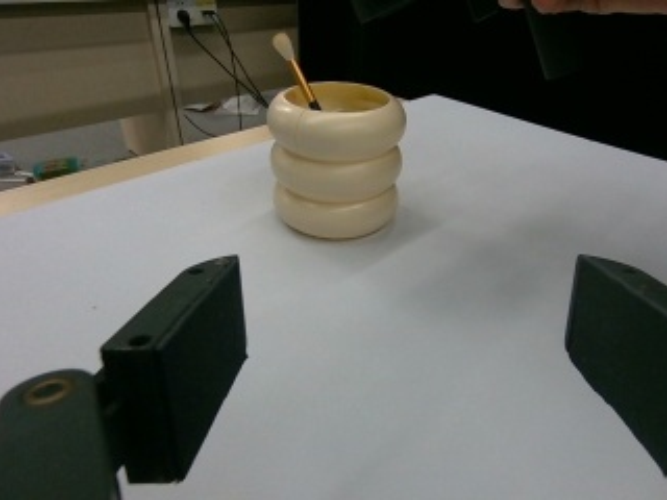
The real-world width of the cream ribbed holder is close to 9.6 cm.
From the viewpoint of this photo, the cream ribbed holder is 30.8 cm away.
